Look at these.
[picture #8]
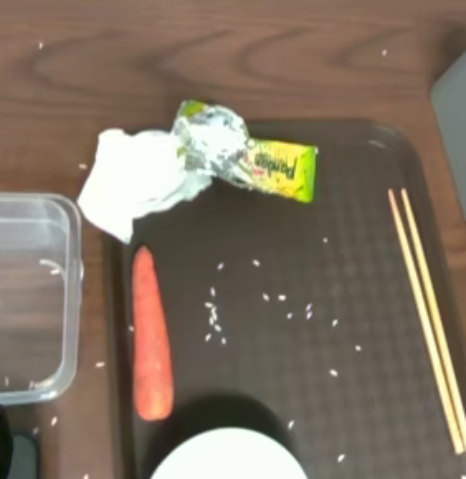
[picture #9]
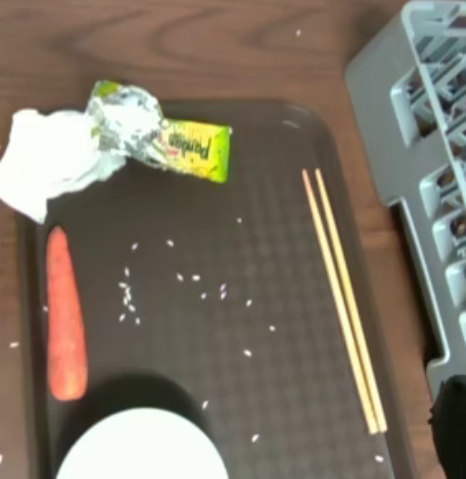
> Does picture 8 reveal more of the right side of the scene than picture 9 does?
No
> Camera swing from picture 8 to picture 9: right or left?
Right
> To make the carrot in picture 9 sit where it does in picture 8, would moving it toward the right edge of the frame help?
Yes
